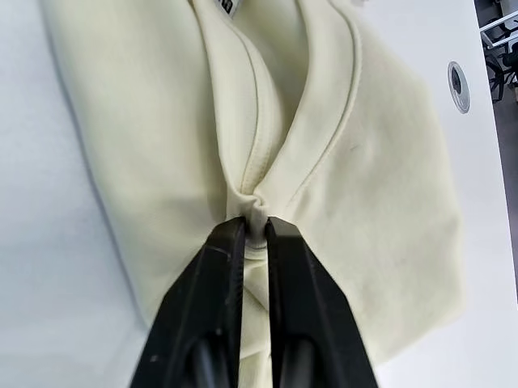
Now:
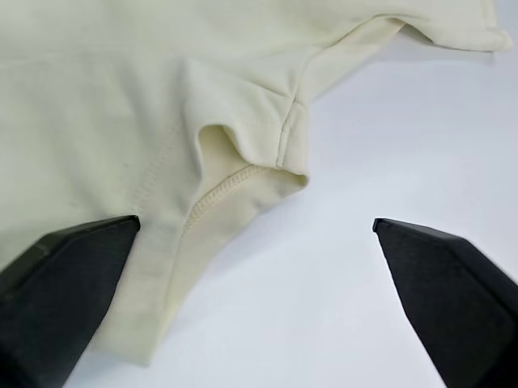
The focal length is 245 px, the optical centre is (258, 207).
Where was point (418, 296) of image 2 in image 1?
on the gripper
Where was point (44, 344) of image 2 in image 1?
on the gripper
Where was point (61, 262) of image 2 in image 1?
on the gripper
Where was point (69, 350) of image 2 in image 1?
on the gripper
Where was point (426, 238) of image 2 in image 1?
on the gripper
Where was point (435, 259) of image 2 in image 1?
on the gripper
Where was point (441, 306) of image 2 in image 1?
on the gripper
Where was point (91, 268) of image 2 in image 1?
on the gripper
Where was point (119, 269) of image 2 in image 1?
on the gripper
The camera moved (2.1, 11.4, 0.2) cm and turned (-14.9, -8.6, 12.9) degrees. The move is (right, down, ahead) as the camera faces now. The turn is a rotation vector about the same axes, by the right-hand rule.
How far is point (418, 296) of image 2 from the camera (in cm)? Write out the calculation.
Match in image 1: it moves with the camera, so can't triangulate
Depth by eye ~ 7.3 cm
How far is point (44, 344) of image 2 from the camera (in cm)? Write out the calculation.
Match in image 1: it moves with the camera, so can't triangulate
Depth by eye ~ 5.7 cm
